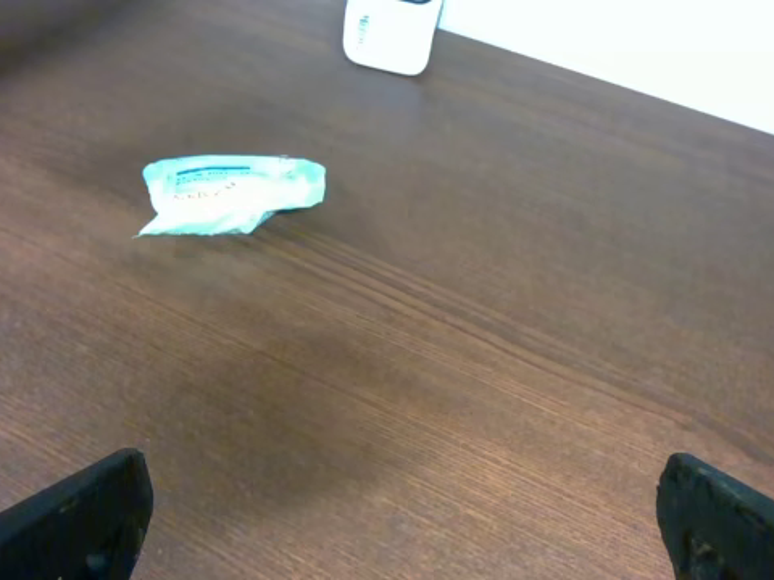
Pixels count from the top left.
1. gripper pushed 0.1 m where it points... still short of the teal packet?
Yes.
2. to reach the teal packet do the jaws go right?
No.
